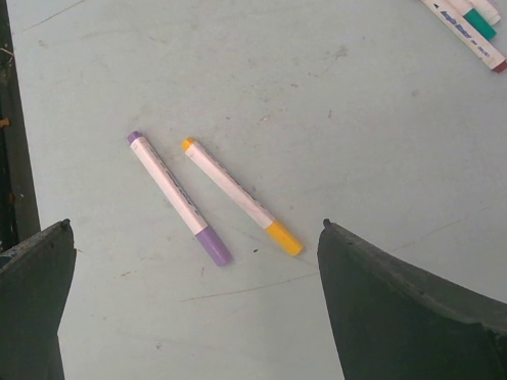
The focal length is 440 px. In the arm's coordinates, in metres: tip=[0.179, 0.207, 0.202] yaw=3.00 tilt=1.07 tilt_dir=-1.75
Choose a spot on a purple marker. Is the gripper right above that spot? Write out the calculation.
Purple marker: at (206, 236)
Spot straight below the gripper: (179, 247)
Error right in the picture ≈ 0.020 m
Error up in the picture ≈ 0.008 m
Picture right, in the arm's axes = (cos(yaw), sin(yaw)) = (cos(3.00), sin(3.00)) = (-0.990, 0.141)
Picture up, in the arm's axes = (-sin(yaw), cos(yaw)) = (-0.141, -0.990)
Move = error right × picture right + error up × picture up = 0.020 × (-0.990, 0.141) + 0.008 × (-0.141, -0.990) = (-0.021, -0.005) m
New position = tip + move = (0.179, 0.207) + (-0.021, -0.005) = (0.158, 0.202) m
Length of the move = √((-0.021)² + (-0.005)²) = 0.022 m
Lined up (within 0.02 m)? 0.022 ≥ 0.02, so no
